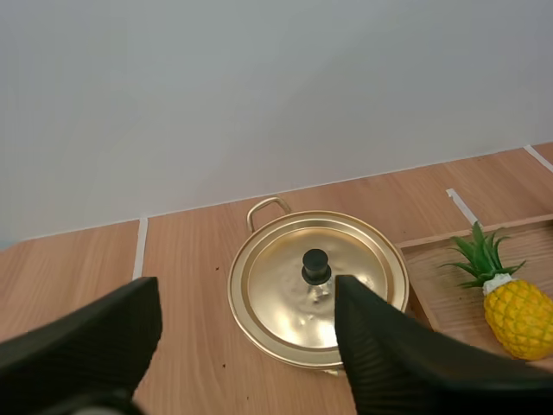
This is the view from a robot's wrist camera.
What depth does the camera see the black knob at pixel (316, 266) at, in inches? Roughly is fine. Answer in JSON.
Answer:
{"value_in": 12}
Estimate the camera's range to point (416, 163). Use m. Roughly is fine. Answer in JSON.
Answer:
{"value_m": 0.52}
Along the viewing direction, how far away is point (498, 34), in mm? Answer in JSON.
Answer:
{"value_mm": 392}
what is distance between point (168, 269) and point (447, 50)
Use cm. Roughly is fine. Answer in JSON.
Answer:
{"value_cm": 43}
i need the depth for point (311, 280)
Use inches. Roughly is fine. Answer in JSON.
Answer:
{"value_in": 12}
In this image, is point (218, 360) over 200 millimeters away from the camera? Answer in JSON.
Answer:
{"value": true}
